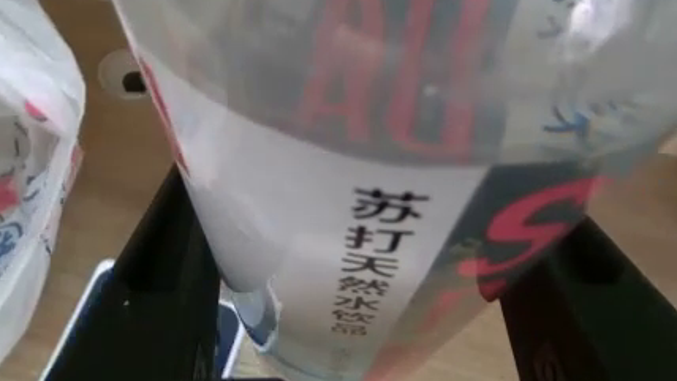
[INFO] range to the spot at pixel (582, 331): 8 cm
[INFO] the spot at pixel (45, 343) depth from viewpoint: 33 cm
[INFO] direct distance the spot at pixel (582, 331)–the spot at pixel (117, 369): 7 cm
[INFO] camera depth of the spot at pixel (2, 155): 38 cm
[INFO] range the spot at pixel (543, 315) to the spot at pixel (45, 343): 34 cm
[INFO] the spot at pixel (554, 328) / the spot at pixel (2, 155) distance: 41 cm
